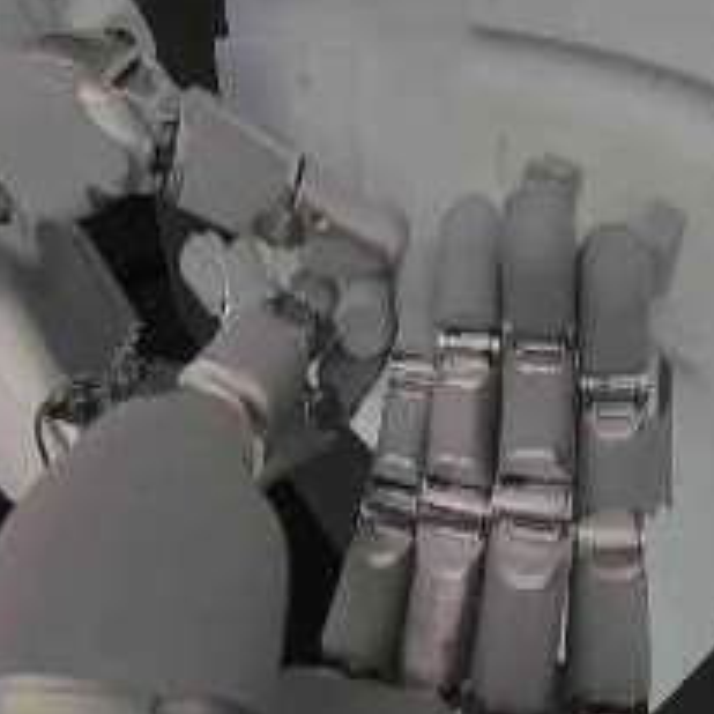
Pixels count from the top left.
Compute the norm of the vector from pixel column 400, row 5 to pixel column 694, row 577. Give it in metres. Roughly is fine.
0.21 m

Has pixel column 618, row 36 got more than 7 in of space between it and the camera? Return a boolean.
false

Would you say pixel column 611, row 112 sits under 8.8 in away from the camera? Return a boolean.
true

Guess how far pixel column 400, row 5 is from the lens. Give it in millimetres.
174 mm

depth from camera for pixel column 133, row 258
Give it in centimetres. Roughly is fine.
128 cm

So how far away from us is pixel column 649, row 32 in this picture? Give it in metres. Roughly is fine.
0.11 m

